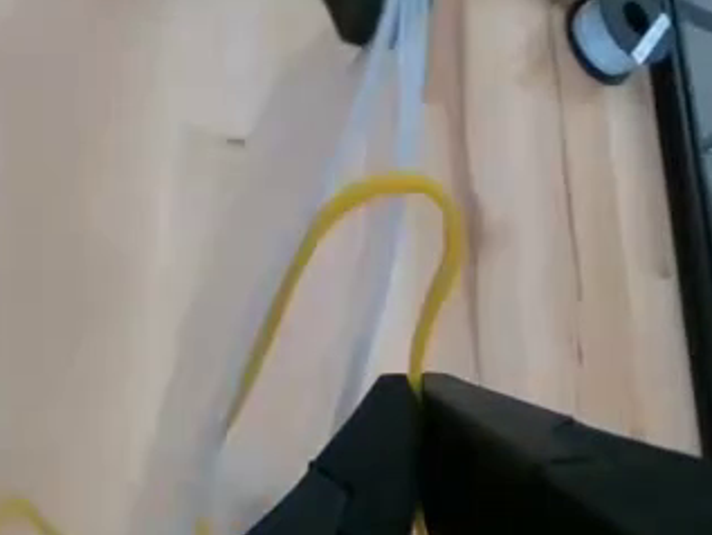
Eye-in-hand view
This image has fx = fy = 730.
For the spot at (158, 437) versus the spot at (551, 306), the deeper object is the spot at (551, 306).
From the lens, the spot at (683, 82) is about 21.3 in away.
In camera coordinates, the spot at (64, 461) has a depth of 11.3 in.
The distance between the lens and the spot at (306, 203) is 14.7 in.
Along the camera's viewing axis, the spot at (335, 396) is 14.0 in out.
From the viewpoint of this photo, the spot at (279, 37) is 15.4 in away.
